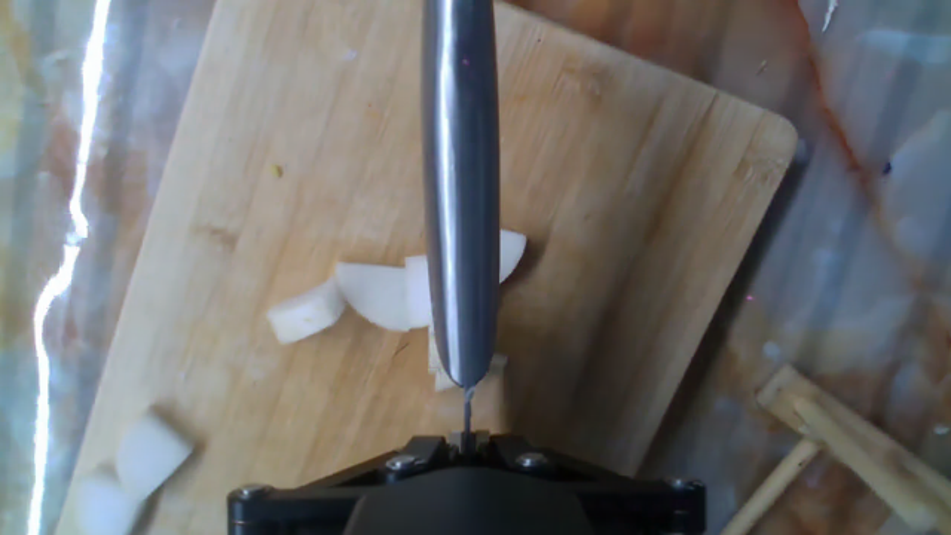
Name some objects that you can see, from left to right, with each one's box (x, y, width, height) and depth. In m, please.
- white vegetable piece: [74, 470, 69, 65]; 0.299 m
- wooden cutting board: [76, 0, 720, 534]; 0.272 m
- white vegetable piece: [116, 412, 77, 89]; 0.293 m
- white vegetable piece: [267, 278, 79, 67]; 0.272 m
- white vegetable piece: [336, 263, 74, 68]; 0.272 m
- white vegetable piece: [406, 230, 122, 98]; 0.271 m
- wooden tool: [721, 438, 99, 97]; 0.296 m
- wooden tool: [758, 366, 193, 168]; 0.289 m

